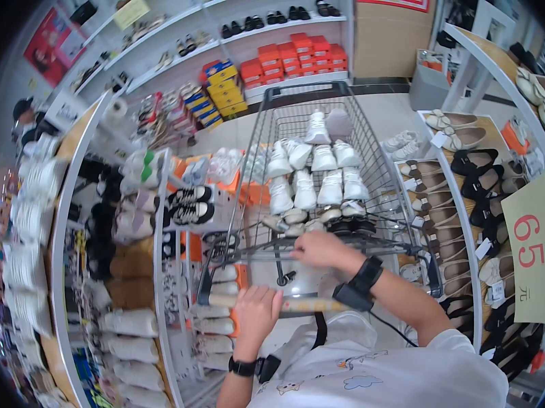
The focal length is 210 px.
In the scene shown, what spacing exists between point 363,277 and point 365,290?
0.082 feet

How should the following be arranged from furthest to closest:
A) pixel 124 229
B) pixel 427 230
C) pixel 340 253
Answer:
1. pixel 427 230
2. pixel 124 229
3. pixel 340 253

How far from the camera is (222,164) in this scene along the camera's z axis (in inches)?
46.00

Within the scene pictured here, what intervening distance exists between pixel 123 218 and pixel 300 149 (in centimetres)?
70.2

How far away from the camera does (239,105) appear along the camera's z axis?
1825 mm

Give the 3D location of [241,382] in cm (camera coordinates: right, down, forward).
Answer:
(-6.5, 33.5, 28.5)

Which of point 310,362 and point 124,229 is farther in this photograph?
point 124,229

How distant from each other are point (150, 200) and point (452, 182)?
98.5 cm

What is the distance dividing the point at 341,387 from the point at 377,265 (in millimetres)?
201

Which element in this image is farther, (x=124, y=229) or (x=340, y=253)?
(x=124, y=229)

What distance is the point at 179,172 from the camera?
1.223 metres

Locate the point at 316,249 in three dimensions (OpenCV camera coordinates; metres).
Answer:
(0.078, 0.079, 0.354)

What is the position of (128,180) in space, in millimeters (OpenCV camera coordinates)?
(-553, -96, 664)

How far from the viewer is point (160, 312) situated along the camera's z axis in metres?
0.547

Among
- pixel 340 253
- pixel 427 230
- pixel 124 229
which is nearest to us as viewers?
pixel 340 253

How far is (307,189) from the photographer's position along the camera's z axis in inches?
31.11

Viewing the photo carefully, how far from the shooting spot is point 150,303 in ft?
1.788

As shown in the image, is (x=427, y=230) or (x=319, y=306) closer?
(x=319, y=306)

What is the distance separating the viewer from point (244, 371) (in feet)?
0.969

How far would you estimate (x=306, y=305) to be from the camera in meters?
0.346

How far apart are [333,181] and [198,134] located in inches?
62.26

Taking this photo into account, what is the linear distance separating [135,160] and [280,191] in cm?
59.9

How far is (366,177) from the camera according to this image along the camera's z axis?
0.744 m
